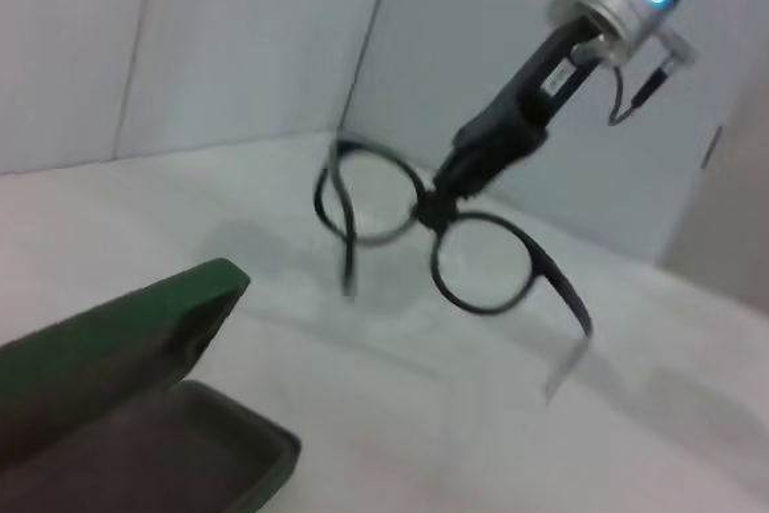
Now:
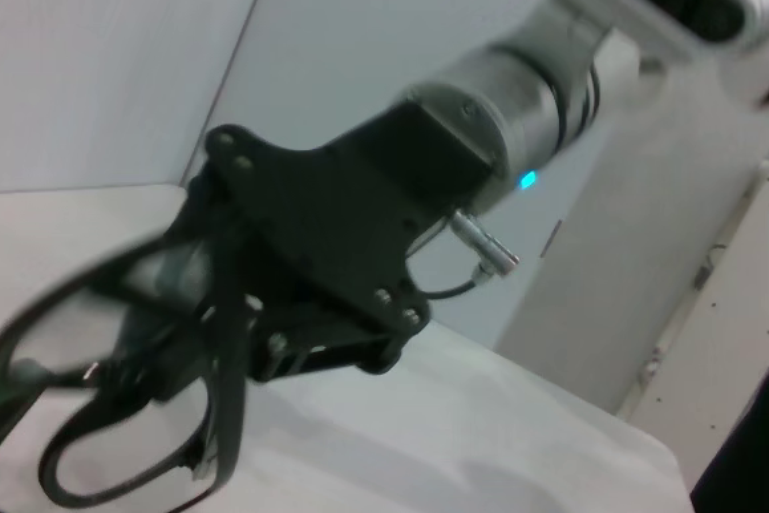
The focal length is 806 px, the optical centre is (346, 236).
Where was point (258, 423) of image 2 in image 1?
[423, 330]
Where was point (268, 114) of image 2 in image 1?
[414, 54]
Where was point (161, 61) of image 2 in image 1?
[311, 16]
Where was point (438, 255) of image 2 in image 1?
[593, 175]
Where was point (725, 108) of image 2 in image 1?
out of view
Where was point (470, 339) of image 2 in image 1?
[632, 256]
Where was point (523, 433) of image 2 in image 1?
[687, 339]
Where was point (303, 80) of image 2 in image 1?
[445, 16]
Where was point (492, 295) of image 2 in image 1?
[651, 210]
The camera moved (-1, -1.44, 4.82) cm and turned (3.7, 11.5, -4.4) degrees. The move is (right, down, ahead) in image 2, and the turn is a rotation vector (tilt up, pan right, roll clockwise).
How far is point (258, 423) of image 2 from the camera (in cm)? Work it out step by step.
Match in image 1: (423, 330)
Lens distortion: small
Corrected for the turn = (423, 330) rotated by (-3.7, -11.5, 4.4) degrees = (251, 383)
Disparity in y = 383 − 423 = -40 px
Pixels from centre = 383 − 236 = 147 px
Depth = (focal length × move down − pixels from centre × move ahead) ÷ disparity = (806 × (-1.44) − 147 × 4.82) ÷ (-40) = (-1160.64 − 708.54) ÷ (-40) = -1869.18 ÷ (-40) = 46.7 cm
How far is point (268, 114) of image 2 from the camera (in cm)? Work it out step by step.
Match in image 1: (414, 54)
Lens distortion: small
Corrected for the turn = (414, 54) rotated by (-3.7, -11.5, 4.4) degrees = (264, 107)
Disparity in y = 107 − 114 = -7 px, too small to triangulate
Estimated depth ≈ 87.6 cm
